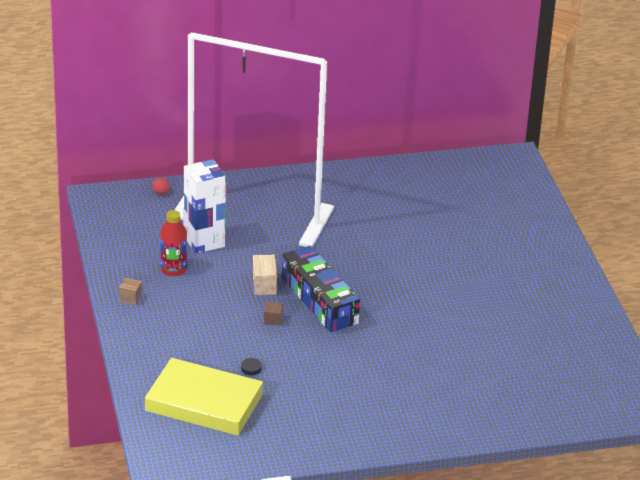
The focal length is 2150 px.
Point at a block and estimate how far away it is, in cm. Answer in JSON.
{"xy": [264, 274], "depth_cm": 457.5}
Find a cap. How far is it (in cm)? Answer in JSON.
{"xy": [251, 366], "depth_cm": 439.2}
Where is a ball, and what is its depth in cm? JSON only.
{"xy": [161, 186], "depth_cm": 486.3}
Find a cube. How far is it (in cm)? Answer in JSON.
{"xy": [273, 313], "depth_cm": 450.3}
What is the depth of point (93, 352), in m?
5.320
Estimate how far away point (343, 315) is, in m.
4.500
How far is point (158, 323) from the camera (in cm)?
451.2
